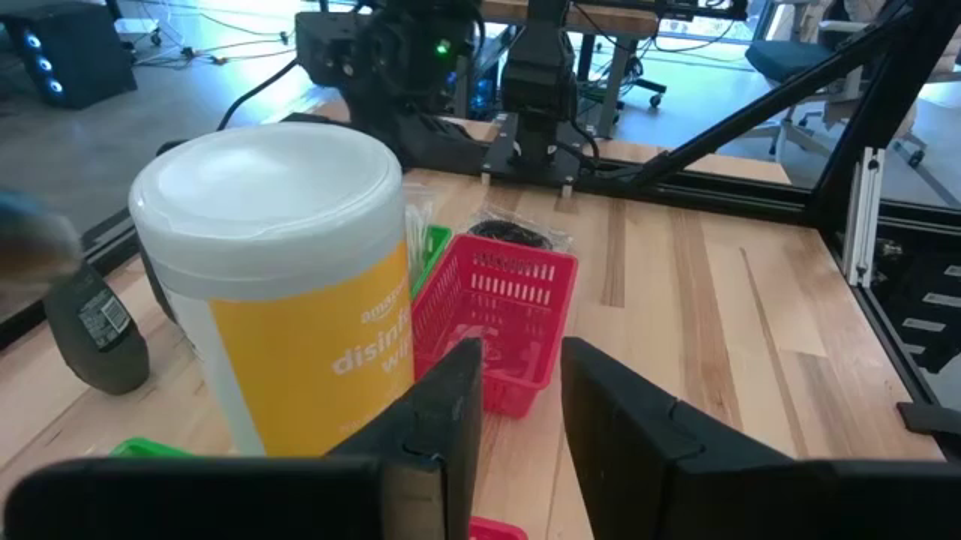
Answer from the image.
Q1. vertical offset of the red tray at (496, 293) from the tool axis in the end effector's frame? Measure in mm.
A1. Down: 121 millimeters

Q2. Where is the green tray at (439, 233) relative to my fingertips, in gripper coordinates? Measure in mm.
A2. Left: 53 millimeters, down: 64 millimeters, forward: 345 millimeters

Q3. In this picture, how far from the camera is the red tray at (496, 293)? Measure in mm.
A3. 467 millimeters

